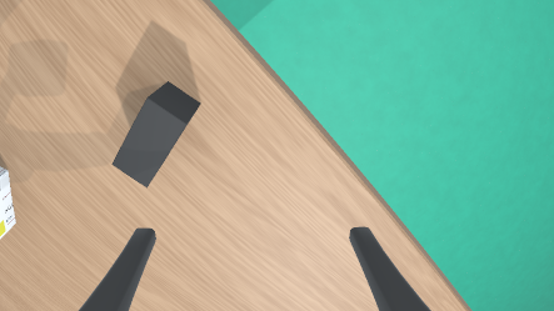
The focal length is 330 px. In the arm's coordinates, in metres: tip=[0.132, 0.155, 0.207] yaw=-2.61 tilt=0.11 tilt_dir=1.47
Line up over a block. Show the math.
Block: pixel (155, 133)
Spot straight below the gripper: (266, 100)
Error right in the image ≈ -0.061 m
Error up in the image ≈ -0.008 m
Image right, in the arm's axes = (cos(yaw), sin(yaw)) = (cos(-2.61), sin(-2.61)) = (-0.862, -0.507)
Image up, in the arm's axes = (-sin(yaw), cos(yaw)) = (0.507, -0.862)
Move = error right * image right + error up * image up = -0.061 * (-0.862, -0.507) + (-0.008) * (0.507, -0.862) = (0.049, 0.038) m
Goal = tip + move = (0.132, 0.155) + (0.049, 0.038) = (0.181, 0.193) m
Length of the move = sqrt(0.049^2 + 0.038^2) = 0.062 m
Already lined up (within 0.02 m)? 0.062 >= 0.02, so no
